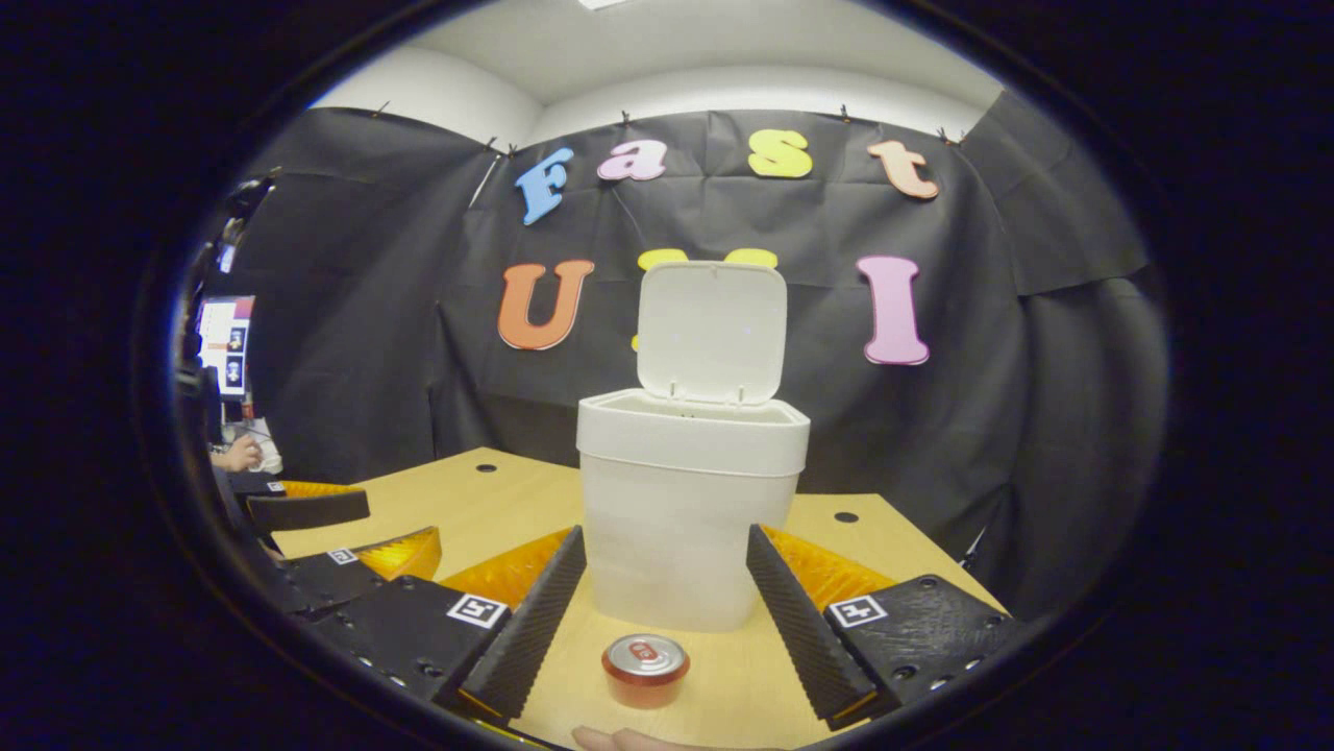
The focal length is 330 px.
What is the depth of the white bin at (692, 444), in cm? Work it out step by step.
Physical size ≈ 18.6 cm
Opposite edges: (577, 436), (805, 454)
Apparent size = √((805 - 577)² + (454 - 436)²) = 229 px
Distance from the camera = focal length · physical size / apparent size = 330 · 18.6 / 229 = 26.8 cm
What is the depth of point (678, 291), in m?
0.41
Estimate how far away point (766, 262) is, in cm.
73.3
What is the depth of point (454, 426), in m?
0.92
